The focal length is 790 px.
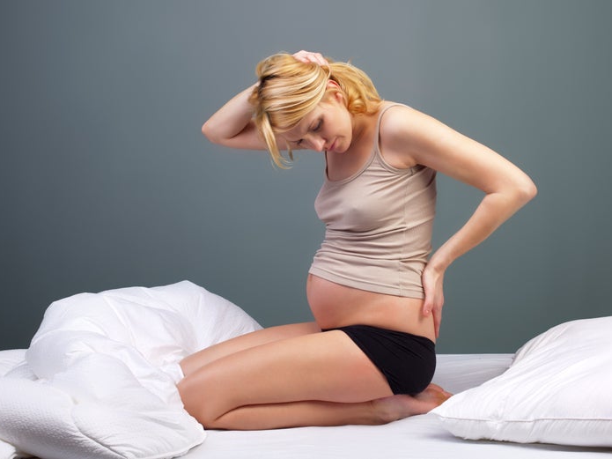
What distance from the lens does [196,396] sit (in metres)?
1.94

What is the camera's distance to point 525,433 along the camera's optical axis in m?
1.67

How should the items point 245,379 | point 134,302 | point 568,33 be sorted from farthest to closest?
point 568,33 → point 134,302 → point 245,379

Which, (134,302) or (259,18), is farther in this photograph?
(259,18)

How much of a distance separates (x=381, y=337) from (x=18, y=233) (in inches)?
100

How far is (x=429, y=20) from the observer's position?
3.62 meters

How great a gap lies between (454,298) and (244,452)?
2.18 m

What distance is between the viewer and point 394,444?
173 cm

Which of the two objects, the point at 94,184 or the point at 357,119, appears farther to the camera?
the point at 94,184

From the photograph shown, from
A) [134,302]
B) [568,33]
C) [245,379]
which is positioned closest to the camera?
[245,379]

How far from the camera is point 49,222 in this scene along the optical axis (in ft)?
12.7

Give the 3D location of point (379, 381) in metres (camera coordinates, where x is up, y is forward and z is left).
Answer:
(-0.37, 1.95, -0.18)

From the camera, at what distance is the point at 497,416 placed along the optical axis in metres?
1.68

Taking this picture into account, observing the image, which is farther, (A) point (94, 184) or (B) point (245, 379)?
(A) point (94, 184)

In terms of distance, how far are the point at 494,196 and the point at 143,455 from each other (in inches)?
39.7

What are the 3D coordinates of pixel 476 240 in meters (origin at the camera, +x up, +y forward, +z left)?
(-0.03, 2.01, -0.43)

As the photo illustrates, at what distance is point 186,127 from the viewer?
379 centimetres

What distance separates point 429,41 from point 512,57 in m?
0.38

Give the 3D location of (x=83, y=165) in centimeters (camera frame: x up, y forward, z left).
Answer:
(31, 385, 108)

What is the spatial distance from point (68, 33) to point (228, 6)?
0.79 metres

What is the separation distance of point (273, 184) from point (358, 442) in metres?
2.14

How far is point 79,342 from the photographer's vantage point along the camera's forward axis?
199 centimetres

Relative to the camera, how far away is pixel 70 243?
388 centimetres
